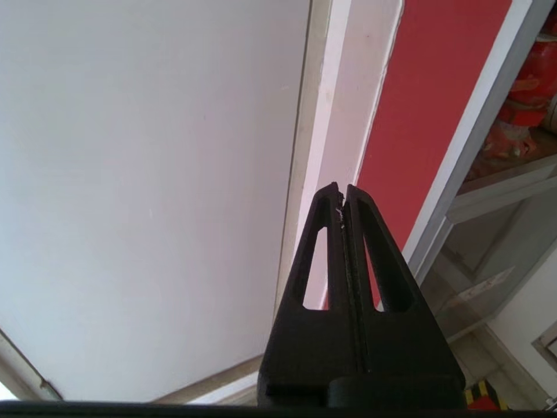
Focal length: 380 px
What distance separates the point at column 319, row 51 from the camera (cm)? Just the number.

50.2

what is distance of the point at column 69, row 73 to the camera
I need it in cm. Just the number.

40.9

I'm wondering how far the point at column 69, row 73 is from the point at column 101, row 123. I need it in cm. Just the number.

6.2

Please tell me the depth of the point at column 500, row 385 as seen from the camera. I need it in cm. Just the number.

135.1

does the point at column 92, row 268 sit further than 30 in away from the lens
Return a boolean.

false

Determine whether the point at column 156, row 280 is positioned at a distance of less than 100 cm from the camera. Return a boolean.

true

